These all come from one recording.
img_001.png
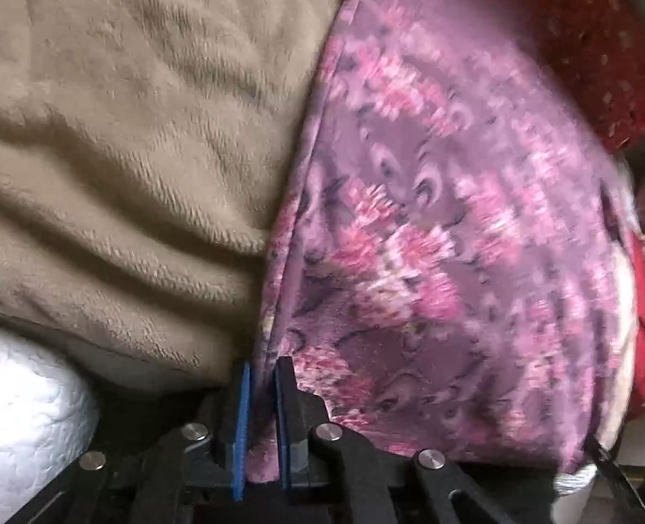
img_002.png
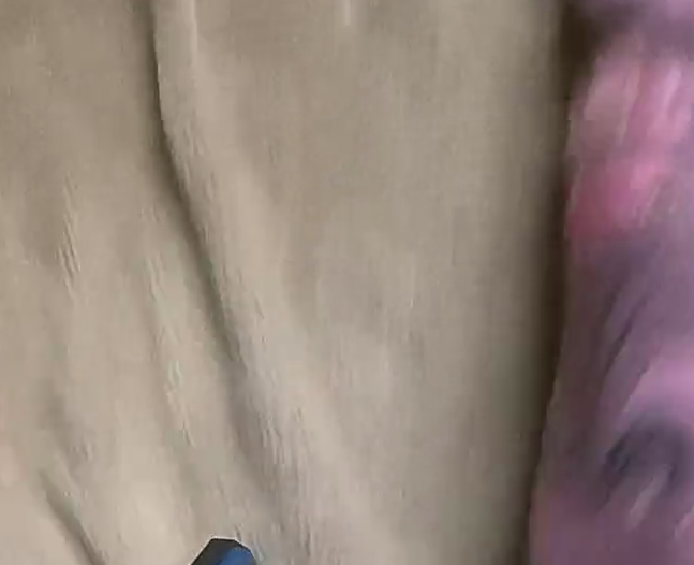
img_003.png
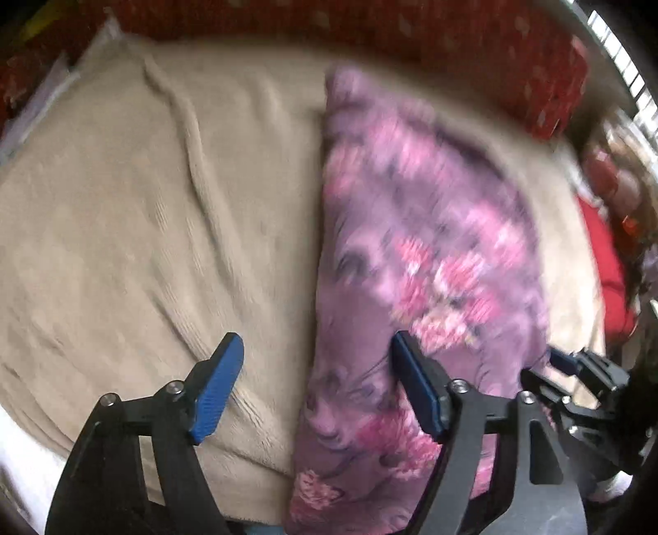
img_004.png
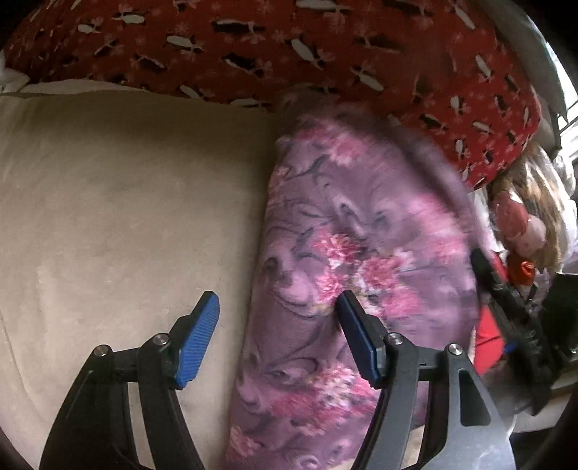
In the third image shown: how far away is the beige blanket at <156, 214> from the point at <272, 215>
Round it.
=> 8cm
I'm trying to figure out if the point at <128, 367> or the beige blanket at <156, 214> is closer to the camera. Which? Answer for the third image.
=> the point at <128, 367>
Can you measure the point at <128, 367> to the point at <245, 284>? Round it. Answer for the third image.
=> 9cm
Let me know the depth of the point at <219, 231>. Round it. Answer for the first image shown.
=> 10cm
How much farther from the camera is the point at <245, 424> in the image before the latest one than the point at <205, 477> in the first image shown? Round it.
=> 5cm
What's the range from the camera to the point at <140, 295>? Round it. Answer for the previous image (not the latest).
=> 12cm
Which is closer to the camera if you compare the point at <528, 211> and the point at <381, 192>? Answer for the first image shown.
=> the point at <381, 192>
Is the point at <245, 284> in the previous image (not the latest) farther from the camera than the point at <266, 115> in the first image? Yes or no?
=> yes
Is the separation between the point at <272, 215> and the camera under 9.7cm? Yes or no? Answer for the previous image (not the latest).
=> no
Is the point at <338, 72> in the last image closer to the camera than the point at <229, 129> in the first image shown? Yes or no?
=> no
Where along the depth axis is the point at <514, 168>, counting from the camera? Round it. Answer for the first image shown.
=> 16cm
